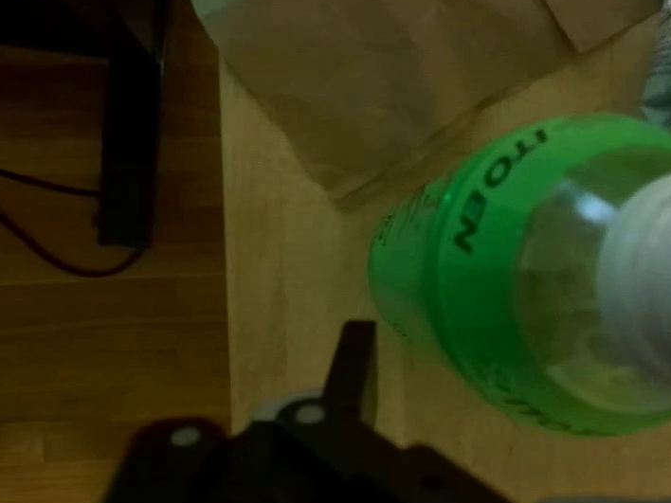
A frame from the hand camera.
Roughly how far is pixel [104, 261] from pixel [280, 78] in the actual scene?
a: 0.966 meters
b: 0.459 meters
a
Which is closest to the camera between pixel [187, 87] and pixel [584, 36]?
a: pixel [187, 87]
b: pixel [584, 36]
b
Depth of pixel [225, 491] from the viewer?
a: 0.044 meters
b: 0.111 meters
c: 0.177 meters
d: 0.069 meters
b
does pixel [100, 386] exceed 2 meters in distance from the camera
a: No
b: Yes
a
